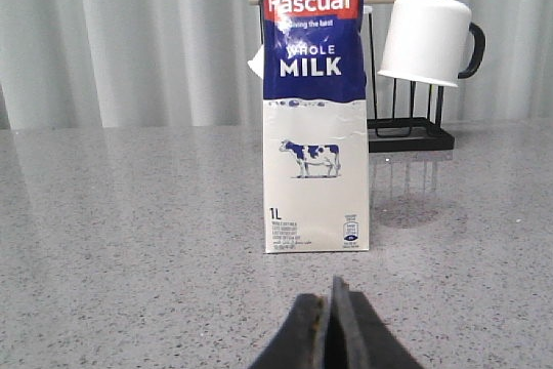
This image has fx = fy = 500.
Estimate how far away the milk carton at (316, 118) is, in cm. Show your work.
True span: about 6.5 cm
Opposite edges: (264, 120), (366, 117)
Span in pixels = sqrt((366 - 264)^2 + (120 - 117)^2) = 102 px
Depth = focal length * true span / span in pixels = 500 * 6.5 / 102 = 31.9 cm
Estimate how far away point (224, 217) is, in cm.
42.4
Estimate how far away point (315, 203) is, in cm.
34.1
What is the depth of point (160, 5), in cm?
72.4
